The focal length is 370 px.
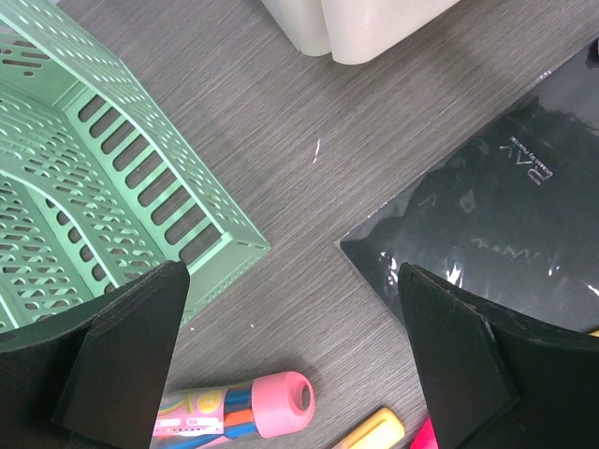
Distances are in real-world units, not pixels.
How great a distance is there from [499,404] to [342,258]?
0.738ft

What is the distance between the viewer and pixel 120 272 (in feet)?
0.836

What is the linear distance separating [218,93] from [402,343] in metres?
0.274

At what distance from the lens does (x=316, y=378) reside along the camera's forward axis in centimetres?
29.4

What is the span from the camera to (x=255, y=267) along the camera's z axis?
31.6cm

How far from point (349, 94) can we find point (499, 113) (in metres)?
0.122

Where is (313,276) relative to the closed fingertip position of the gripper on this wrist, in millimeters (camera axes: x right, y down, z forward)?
(14, 23, 156)

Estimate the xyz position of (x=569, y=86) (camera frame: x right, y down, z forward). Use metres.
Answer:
(0.207, -0.108, 0.279)

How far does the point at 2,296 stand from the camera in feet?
0.855

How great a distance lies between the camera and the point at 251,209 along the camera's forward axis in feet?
1.063

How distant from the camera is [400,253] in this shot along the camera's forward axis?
29.1 centimetres

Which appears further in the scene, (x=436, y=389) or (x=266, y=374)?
(x=266, y=374)

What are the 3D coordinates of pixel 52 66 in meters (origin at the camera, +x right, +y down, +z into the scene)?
(-0.227, -0.146, 0.333)

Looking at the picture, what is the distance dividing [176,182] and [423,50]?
246mm

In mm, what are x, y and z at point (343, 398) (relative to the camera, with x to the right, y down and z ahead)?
(34, 136, 288)

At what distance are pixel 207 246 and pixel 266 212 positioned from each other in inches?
2.43

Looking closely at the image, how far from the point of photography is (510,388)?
0.073 m

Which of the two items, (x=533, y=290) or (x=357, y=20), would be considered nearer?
(x=357, y=20)

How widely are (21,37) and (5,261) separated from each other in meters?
0.183

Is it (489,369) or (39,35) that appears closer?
(489,369)

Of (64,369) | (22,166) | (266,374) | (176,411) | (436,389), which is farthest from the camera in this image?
(266,374)

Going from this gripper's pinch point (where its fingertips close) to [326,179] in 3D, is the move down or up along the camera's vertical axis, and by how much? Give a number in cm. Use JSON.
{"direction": "up", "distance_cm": 5.9}

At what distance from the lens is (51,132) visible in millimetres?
323

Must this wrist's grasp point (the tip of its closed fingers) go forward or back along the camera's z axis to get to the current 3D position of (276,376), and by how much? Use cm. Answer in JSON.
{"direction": "forward", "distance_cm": 12.7}

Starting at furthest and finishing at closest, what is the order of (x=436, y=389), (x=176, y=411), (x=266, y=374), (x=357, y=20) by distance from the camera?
(x=266, y=374) > (x=176, y=411) > (x=357, y=20) > (x=436, y=389)

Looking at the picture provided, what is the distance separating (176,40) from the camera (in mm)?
362

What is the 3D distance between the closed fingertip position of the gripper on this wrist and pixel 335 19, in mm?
153
